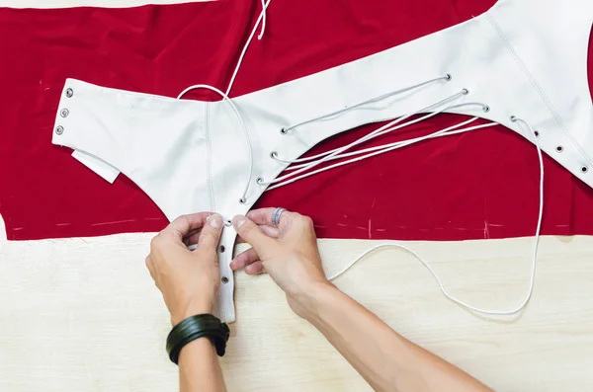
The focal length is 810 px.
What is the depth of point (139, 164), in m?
1.075
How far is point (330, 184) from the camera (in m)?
1.085
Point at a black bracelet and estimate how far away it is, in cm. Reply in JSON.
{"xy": [197, 332], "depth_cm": 94.5}
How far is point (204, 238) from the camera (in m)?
1.037
